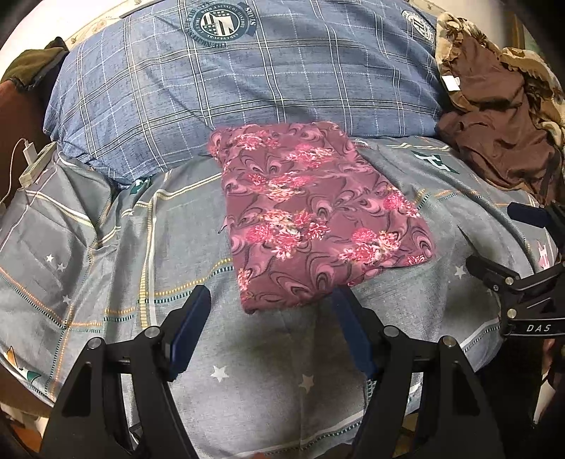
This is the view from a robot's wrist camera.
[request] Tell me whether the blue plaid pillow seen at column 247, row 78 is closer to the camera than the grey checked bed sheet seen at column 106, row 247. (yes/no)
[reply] no
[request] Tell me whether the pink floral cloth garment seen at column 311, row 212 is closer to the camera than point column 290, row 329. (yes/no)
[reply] no
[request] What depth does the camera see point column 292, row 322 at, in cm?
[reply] about 17.9 centimeters
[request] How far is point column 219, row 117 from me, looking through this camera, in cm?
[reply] about 38.7 centimeters
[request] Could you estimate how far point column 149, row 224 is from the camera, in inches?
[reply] about 11.4 inches
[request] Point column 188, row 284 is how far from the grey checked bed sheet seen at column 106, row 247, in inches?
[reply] about 7.4 inches
